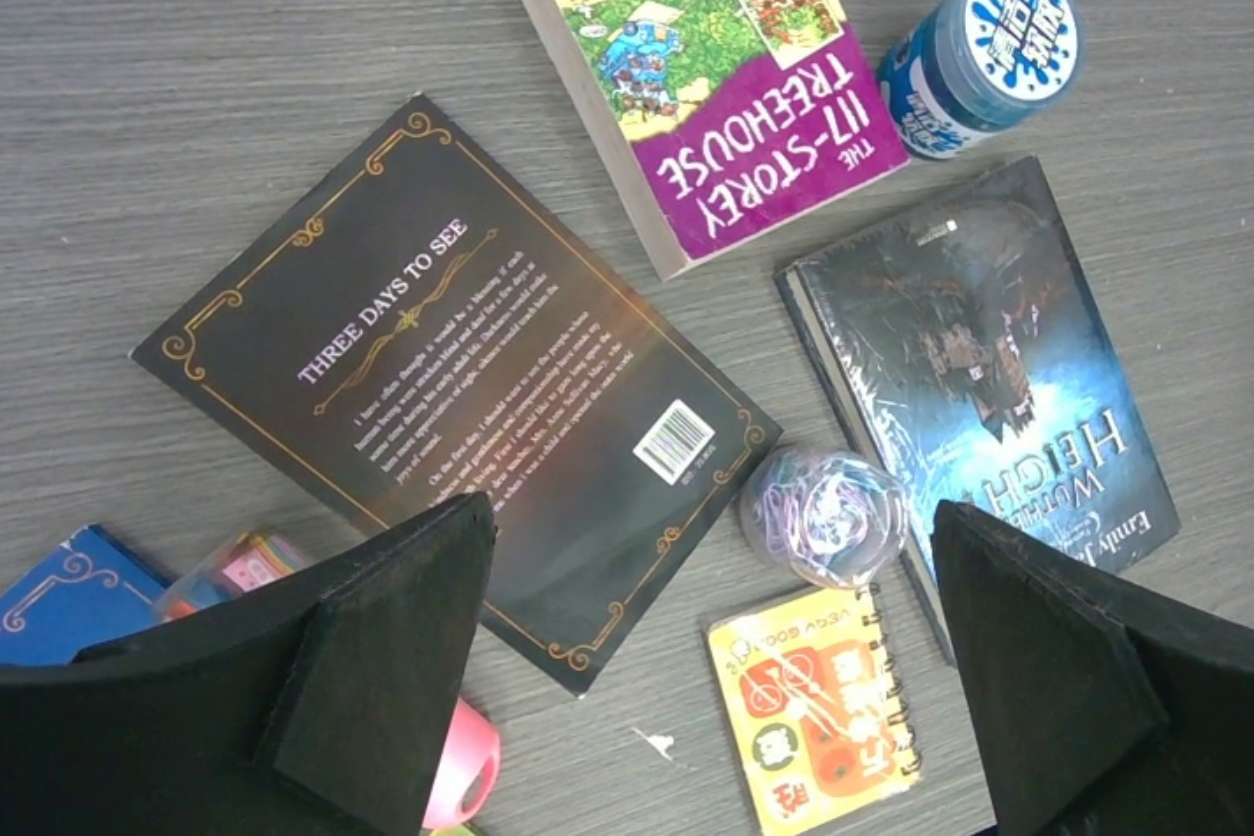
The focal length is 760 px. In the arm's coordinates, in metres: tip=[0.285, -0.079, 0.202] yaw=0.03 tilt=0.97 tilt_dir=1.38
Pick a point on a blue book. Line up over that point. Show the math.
Blue book: pixel (78, 606)
Where the gripper would land: (584, 484)
Offset right in the image ~ -0.176 m
Offset up in the image ~ -0.041 m
Image right, in the arm's axes = (cos(yaw), sin(yaw)) = (cos(0.03), sin(0.03)) = (1.000, 0.030)
Image up, in the arm's axes = (-sin(yaw), cos(yaw)) = (-0.030, 1.000)
Move = offset right * image right + offset up * image up = -0.176 * (1.000, 0.030) + (-0.041) * (-0.030, 1.000) = (-0.175, -0.046) m
Target = tip + move = (0.285, -0.079) + (-0.175, -0.046) = (0.110, -0.125) m
Distance to move = sqrt((-0.175)**2 + (-0.046)**2) = 0.181 m
Lined up to begin with (within 0.02 m)? 0.181 >= 0.02, so no
